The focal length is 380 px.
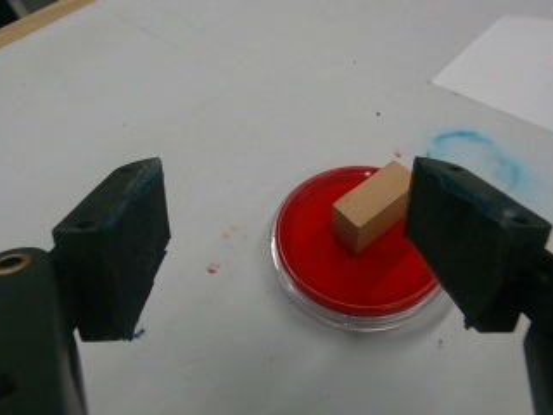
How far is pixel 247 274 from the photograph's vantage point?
176 millimetres

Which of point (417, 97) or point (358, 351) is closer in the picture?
point (358, 351)

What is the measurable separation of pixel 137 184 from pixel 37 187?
0.582 feet

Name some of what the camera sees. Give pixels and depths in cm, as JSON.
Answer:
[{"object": "small wooden block", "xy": [372, 208], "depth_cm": 14.7}]

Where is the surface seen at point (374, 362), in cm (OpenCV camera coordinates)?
(3.8, 6.0, 14.7)

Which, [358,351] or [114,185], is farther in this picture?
[358,351]

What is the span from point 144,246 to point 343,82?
0.204 meters

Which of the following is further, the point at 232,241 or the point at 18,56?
the point at 18,56

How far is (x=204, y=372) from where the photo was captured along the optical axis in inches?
5.93

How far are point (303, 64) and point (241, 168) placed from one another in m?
0.104

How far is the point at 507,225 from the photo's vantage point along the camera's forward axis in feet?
0.247

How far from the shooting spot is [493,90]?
0.231m

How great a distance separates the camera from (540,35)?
0.259 meters

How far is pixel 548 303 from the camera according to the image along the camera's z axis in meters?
0.070

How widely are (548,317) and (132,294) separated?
0.082 metres

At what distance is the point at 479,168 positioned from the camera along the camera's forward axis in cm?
19.8

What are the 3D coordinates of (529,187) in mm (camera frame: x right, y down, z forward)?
(125, -10, 187)

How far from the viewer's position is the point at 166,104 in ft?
0.855
